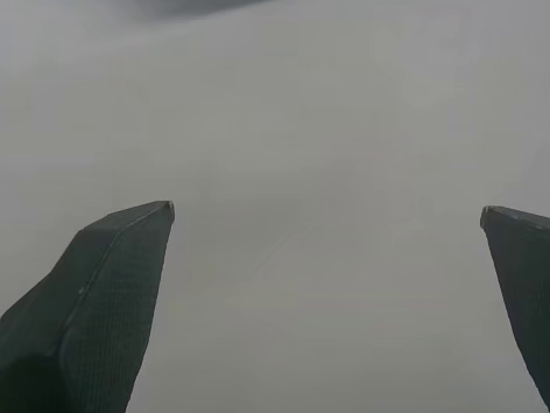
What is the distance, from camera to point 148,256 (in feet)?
0.287

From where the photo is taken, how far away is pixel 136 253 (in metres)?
0.082

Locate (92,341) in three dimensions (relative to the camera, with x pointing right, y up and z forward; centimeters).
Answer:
(-2.5, -1.9, 6.5)

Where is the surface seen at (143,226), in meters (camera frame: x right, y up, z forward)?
(-0.024, -0.004, 0.085)

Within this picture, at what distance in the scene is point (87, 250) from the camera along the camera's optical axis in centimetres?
7.1

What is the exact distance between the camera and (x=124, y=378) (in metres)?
0.075

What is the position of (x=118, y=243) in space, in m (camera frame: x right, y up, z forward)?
(-0.024, -0.006, 0.073)

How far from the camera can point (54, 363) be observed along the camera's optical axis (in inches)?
2.29

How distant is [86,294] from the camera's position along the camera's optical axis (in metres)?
0.064

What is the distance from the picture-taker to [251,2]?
0.707ft

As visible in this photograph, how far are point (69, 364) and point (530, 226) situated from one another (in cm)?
7.6

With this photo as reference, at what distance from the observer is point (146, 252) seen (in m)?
0.086

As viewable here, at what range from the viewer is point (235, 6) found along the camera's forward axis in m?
0.216
